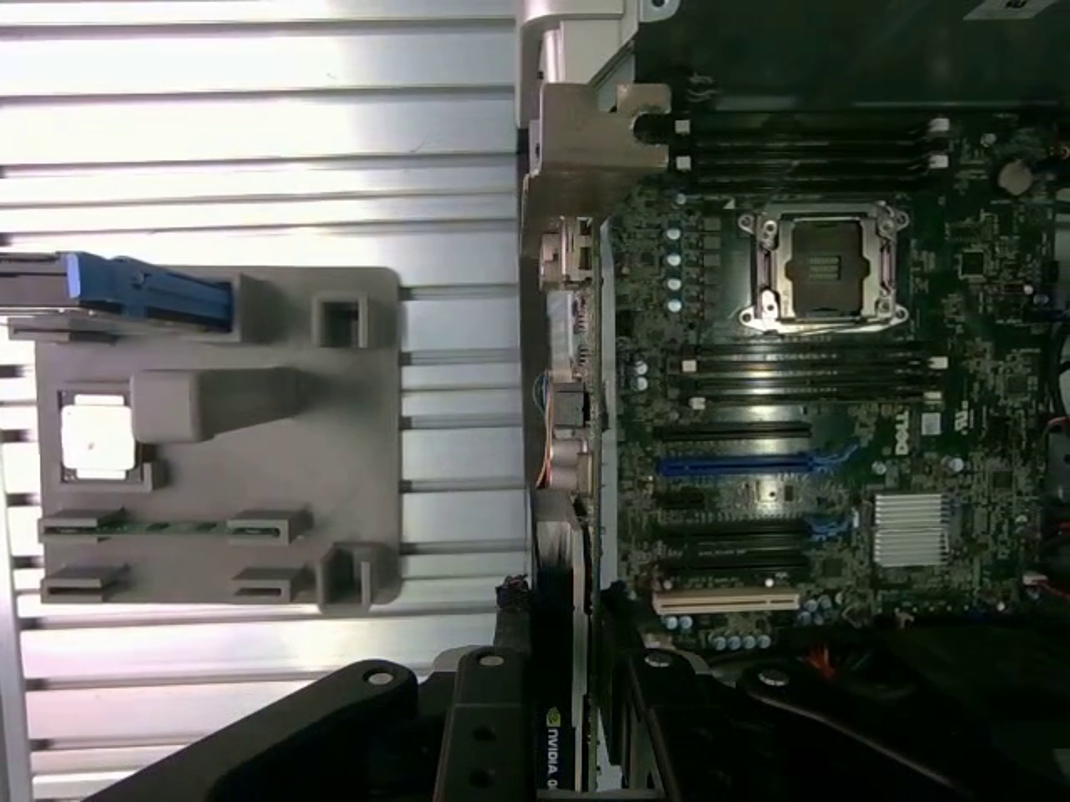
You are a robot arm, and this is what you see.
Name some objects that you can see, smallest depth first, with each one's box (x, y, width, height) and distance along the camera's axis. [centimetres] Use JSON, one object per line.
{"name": "blue-black computer component", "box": [0, 252, 234, 79], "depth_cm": 23.8}
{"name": "green computer motherboard", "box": [604, 114, 453, 539], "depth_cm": 39.1}
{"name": "silver heat sink", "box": [874, 493, 77, 75], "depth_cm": 39.6}

